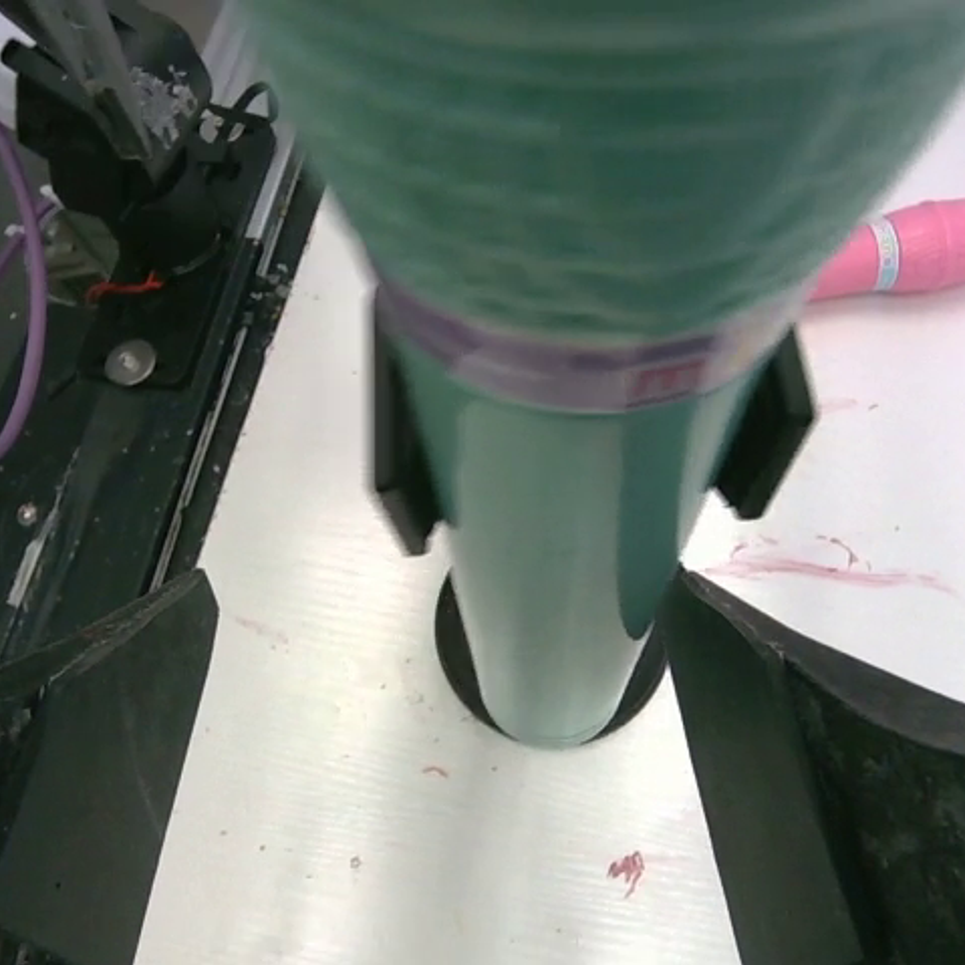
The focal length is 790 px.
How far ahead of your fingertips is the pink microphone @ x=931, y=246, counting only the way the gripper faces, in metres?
0.263 metres
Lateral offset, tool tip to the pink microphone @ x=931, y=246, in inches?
9.5 inches right
